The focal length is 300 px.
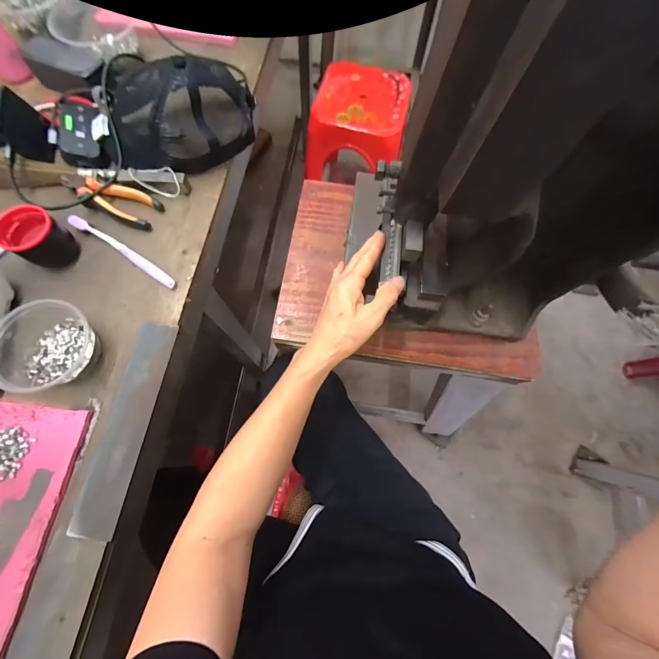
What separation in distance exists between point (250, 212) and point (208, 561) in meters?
1.26

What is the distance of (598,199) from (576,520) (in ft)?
3.80

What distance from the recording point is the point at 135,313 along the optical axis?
403 millimetres

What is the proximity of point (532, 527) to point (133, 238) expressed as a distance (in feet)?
4.33

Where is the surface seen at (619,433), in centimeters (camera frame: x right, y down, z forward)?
(99.5, 35.7, 101.8)

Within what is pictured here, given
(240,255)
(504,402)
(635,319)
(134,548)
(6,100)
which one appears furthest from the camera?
(240,255)

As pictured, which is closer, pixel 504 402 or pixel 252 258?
pixel 504 402

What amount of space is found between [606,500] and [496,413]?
1.265ft

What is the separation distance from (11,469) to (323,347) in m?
0.38

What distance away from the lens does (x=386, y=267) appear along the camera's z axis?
0.34 meters

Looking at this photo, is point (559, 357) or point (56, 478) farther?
point (559, 357)

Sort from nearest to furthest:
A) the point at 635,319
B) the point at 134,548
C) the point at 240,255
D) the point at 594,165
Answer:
the point at 594,165 < the point at 635,319 < the point at 134,548 < the point at 240,255

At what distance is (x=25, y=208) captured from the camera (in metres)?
0.38

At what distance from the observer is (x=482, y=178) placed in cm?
21.2

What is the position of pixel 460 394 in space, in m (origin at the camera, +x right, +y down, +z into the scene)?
(0.261, 0.130, 0.591)

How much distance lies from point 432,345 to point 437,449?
2.358ft

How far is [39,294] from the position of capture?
16.06 inches

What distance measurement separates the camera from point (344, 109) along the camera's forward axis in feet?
2.91

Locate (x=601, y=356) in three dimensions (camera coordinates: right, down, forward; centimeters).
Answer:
(100.5, 9.9, 109.5)

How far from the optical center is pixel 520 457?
100.1 centimetres

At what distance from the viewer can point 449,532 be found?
0.46m

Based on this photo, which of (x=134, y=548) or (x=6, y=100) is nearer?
(x=134, y=548)

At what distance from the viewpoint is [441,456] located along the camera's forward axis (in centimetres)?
101.1
